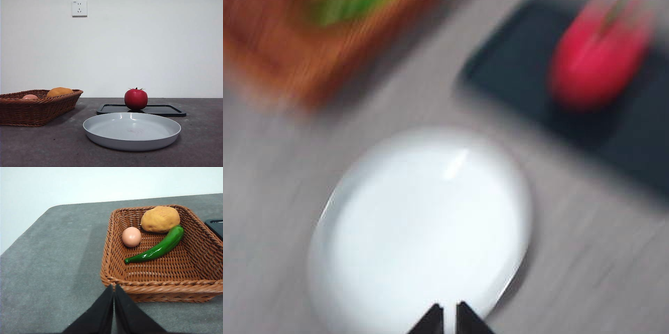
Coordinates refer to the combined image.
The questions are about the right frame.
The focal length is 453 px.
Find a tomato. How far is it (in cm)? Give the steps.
Position in the image: (599, 55)
Edges: (566, 29), (631, 77)
Size in pixels = √((631 - 566)² + (77 - 29)²) = 81 px
Actual size ≈ 7.3 cm
Distance = focal length · actual size / size in pixels = 453 · 7.3 / 81 = 40.8 cm
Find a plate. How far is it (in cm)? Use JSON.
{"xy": [418, 232], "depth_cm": 41.5}
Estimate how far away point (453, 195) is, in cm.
42.9
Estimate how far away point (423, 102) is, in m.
0.493
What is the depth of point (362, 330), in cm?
37.1
